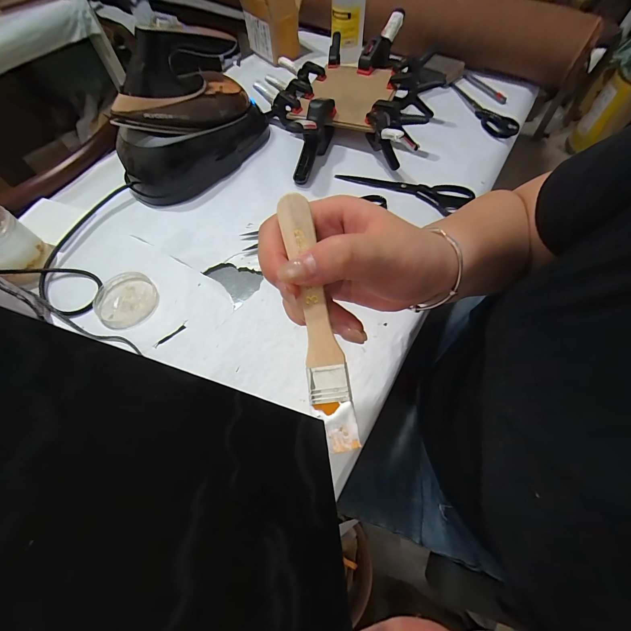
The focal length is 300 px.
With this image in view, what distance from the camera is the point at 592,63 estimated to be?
63.6 cm

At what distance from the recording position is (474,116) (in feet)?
2.038

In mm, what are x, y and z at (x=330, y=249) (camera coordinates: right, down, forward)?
(7, -32, 142)

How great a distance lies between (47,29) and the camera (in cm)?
104.4

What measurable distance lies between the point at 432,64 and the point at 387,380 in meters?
0.683

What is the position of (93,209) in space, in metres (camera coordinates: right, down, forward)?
(-0.396, -0.189, 0.527)

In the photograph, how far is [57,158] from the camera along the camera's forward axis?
152.5cm

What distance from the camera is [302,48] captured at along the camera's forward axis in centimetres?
81.3

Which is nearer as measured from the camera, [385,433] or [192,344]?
[192,344]

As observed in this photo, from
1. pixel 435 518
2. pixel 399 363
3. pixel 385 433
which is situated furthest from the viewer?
pixel 385 433

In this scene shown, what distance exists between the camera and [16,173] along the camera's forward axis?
147.7 centimetres

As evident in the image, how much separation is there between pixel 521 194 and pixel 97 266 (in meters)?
0.596

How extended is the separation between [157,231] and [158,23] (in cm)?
29.2

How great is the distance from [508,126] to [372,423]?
656mm

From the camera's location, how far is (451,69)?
654 millimetres

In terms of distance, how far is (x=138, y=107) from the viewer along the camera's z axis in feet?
1.486

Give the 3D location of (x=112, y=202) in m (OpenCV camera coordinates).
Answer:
(-0.367, -0.204, 0.534)

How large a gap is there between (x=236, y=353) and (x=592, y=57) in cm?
92.1

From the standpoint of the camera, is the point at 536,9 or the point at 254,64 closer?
the point at 536,9

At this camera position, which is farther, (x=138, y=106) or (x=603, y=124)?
(x=603, y=124)

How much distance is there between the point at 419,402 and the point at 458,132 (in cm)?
55.2

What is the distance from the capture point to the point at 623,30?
1.351 meters

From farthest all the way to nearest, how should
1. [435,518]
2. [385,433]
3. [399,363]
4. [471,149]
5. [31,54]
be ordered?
[31,54] → [471,149] → [385,433] → [435,518] → [399,363]
